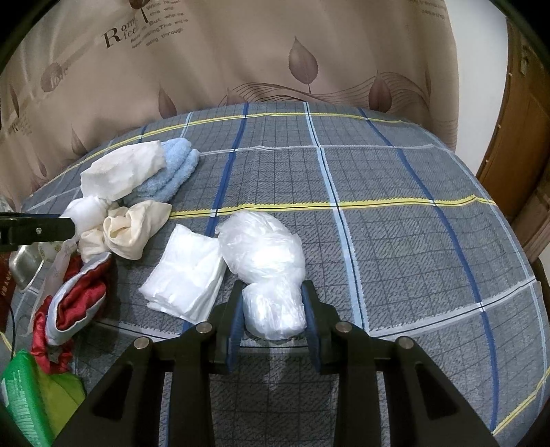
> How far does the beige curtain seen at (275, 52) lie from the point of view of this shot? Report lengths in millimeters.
263
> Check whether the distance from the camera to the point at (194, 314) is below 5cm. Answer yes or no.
no
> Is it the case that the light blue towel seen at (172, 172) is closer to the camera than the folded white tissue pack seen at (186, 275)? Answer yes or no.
no
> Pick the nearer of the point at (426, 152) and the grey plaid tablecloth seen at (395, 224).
grey plaid tablecloth seen at (395, 224)
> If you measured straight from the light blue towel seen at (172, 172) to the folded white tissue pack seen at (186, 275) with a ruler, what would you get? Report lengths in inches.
4.8
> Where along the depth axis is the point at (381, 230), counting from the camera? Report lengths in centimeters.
15.0
